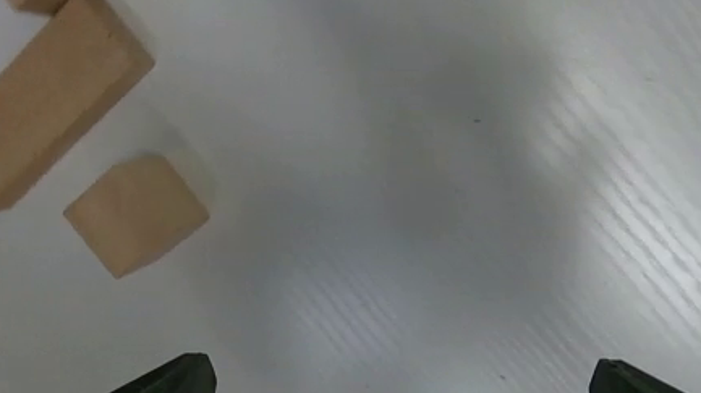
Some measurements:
If you start at the long tan block at (84,60) and move toward the small tan block at (140,209) in the picture, do you go down or up?

Down

Is the small tan block at (140,209) narrow enough to fit between the fingers when they open to 0.03 m?

No

left or right: which way must the long tan block at (84,60) shift to be centred horizontally in the frame?

Right

